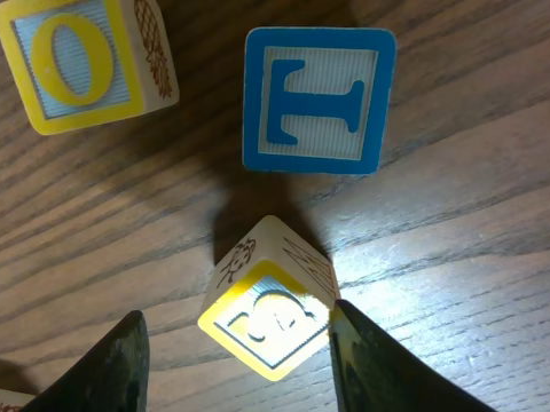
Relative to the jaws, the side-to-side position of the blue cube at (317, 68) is 0.7in to the right.
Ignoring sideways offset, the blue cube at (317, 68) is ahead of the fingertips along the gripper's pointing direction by 0.4in.
